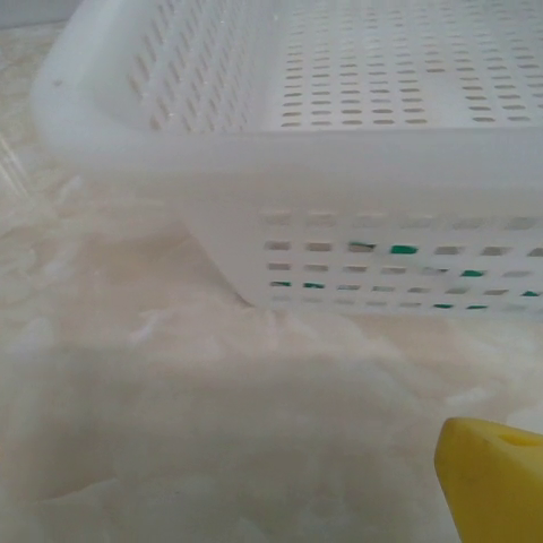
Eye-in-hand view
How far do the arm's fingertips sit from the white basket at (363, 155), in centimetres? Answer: 6.3
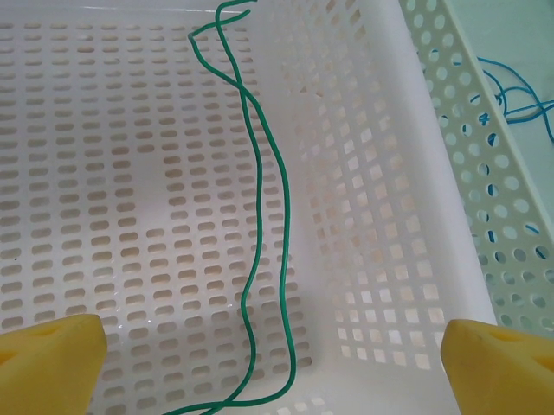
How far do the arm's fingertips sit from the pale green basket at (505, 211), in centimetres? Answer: 19.3
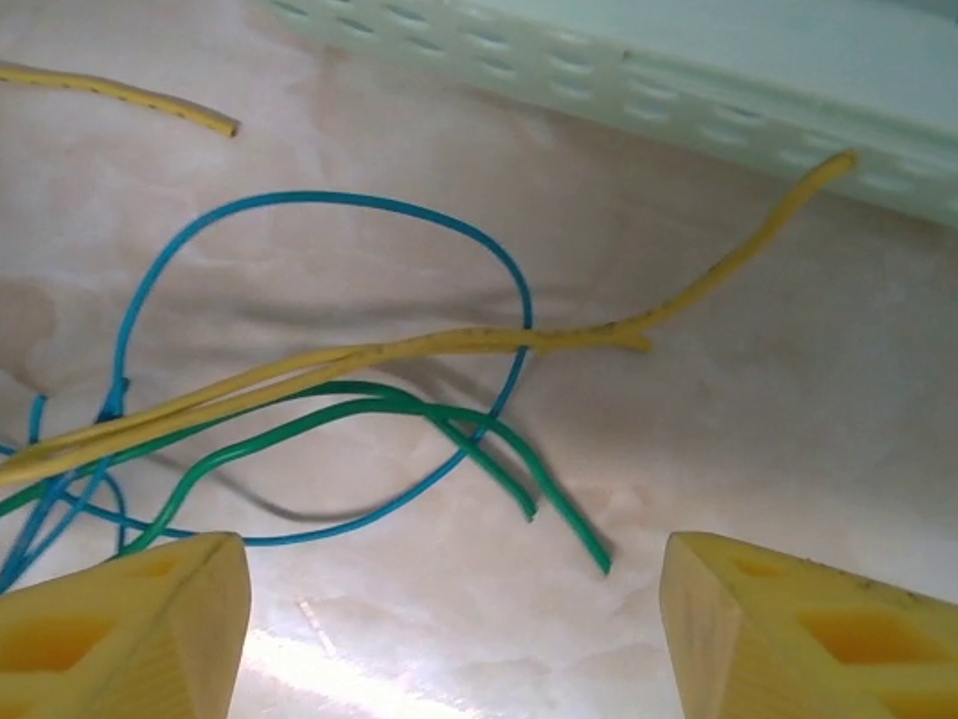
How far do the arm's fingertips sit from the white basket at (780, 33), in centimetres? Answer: 7.4
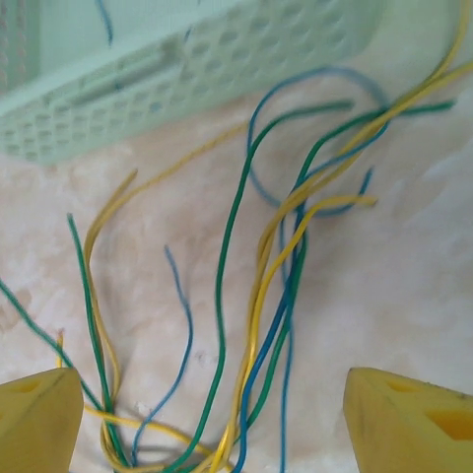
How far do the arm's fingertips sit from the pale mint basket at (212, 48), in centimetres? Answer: 14.9
